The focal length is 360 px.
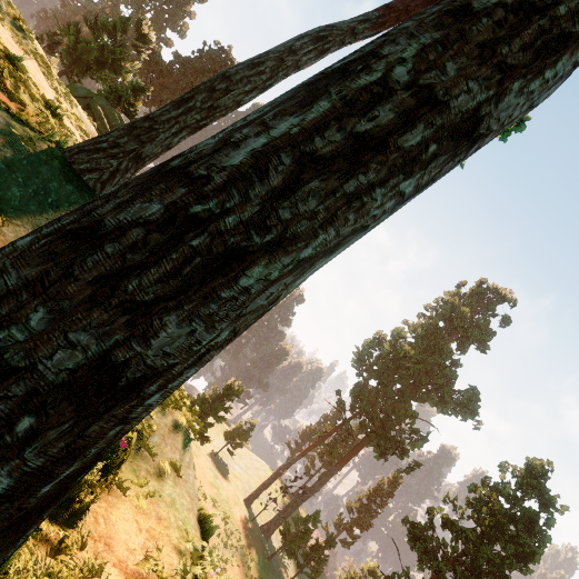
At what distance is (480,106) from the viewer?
2.12 meters

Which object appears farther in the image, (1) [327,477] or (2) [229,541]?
(1) [327,477]

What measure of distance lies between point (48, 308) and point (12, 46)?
548 inches

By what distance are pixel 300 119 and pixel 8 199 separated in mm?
5524

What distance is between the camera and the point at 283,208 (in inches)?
72.3

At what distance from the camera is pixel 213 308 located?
1.83m

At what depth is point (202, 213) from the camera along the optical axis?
173 centimetres

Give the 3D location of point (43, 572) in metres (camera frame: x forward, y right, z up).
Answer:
(2.47, -1.62, -1.87)

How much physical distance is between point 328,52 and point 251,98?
2368 mm

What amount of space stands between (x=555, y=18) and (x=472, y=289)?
50318 millimetres

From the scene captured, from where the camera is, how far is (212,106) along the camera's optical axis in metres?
7.38

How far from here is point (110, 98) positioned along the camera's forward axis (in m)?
24.1

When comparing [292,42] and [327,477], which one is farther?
[327,477]

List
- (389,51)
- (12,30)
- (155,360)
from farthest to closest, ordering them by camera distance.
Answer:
1. (12,30)
2. (389,51)
3. (155,360)

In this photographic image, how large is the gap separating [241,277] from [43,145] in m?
6.63

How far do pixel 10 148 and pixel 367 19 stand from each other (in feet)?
26.6

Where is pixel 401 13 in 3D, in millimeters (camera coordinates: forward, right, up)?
(8852, 2879, 7030)

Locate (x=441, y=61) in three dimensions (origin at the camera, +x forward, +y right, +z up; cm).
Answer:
(198, 88, 131)

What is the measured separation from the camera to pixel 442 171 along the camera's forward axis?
2.35 m

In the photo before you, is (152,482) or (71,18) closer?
(152,482)

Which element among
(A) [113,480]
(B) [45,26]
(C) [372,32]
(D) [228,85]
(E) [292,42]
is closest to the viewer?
(A) [113,480]

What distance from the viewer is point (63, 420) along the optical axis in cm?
164

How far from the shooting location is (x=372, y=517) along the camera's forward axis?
51232 millimetres
